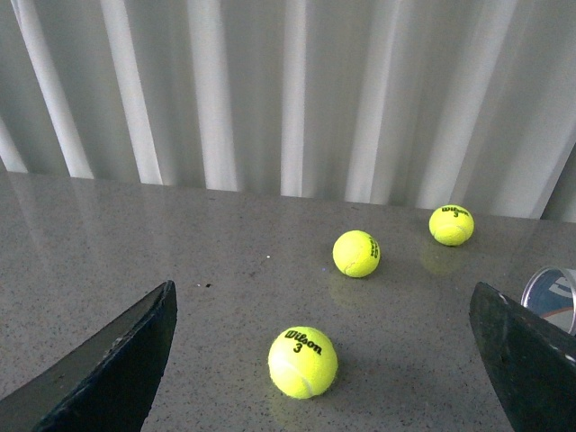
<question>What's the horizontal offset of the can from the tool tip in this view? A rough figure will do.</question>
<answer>It comes to 28 centimeters right.</answer>
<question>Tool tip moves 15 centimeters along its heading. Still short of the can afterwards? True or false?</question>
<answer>true</answer>
